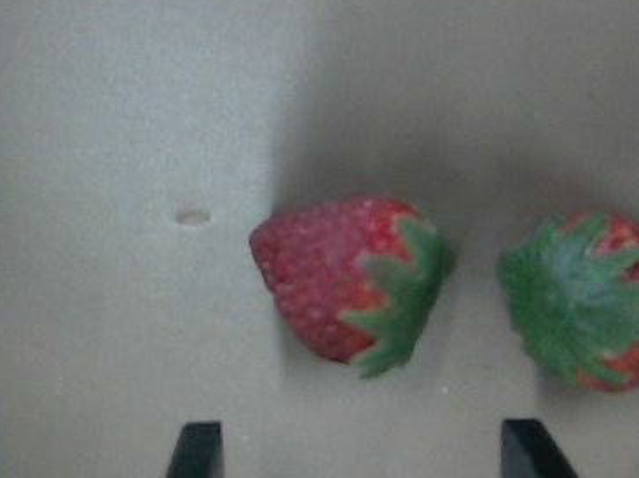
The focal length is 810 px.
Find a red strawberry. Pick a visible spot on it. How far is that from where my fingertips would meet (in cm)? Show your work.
Where the fingertips would meet: pixel (361, 465), depth: about 16.0 cm
Red strawberry: pixel (353, 267), depth: about 13.3 cm
Ahead = object depth - fingertip depth = 13.3 - 16.0 = -2.7 cm
Right of the fingertips: about -0.3 cm
Down from the fingertips: about -4.2 cm
Total distance = sqrt(ahead^2 + right^2 + down^2) = sqrt((-2.7)^2 + (-0.3)^2 + (-4.2)^2) = 5.0 cm
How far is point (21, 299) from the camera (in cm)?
17.7
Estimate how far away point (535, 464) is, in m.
0.136
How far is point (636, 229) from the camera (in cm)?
13.3
